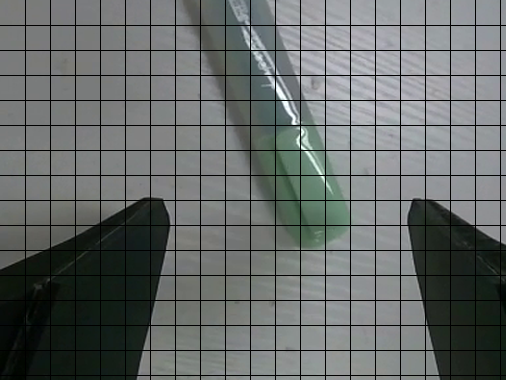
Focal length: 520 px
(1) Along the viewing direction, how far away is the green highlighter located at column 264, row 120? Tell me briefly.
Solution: Around 17.9cm.
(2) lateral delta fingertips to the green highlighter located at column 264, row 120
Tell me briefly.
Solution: Roughly 0.9cm left for the green highlighter located at column 264, row 120.
